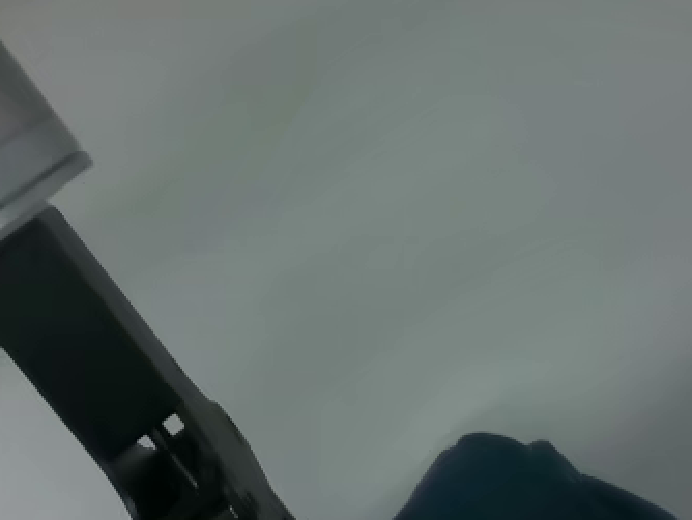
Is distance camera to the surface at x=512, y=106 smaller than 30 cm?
no

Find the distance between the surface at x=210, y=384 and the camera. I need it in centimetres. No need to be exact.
47 cm

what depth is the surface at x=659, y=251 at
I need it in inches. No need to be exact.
19 in

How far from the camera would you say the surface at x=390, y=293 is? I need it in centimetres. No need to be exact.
49 cm

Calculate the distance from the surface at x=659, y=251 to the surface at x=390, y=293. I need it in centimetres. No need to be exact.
10 cm

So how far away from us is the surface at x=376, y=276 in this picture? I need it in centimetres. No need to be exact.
49 cm

